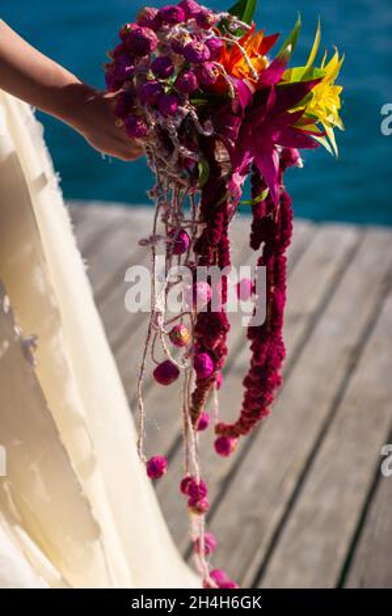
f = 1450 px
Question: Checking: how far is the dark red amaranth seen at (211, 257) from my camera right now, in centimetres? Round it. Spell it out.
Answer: one hundred seventy-eight centimetres

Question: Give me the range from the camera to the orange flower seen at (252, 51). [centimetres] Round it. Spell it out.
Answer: one hundred seventy-seven centimetres

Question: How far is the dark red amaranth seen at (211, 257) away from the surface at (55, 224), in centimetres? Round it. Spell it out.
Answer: thirty-two centimetres

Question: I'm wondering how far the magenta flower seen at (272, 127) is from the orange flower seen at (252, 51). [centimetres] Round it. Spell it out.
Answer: eleven centimetres

